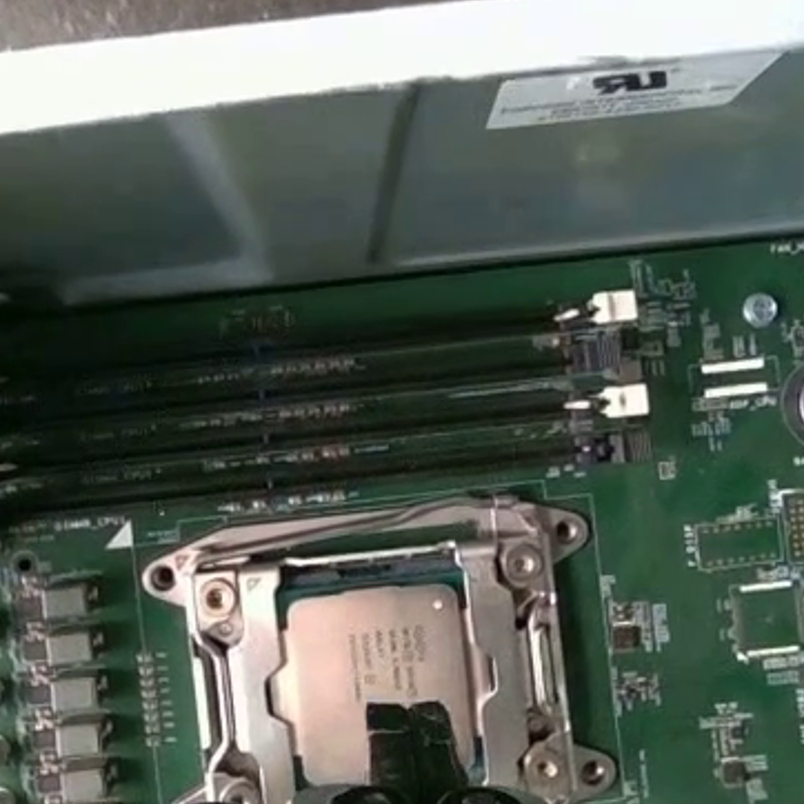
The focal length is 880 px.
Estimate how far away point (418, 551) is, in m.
0.199
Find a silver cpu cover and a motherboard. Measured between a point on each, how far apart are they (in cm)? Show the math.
Silver cpu cover: at (463, 638), depth ≈ 19.6 cm
Motherboard: at (67, 578), depth ≈ 20.3 cm
Gap across the image ≈ 9.1 cm
Depth gap = 20.3 - 19.6 = 0.7 cm
Straight-line distance = √(gap across the image² + depth gap²) = √(9.1² + 0.7²) = 9.1 cm
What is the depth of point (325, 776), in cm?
19.5
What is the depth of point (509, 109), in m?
0.102
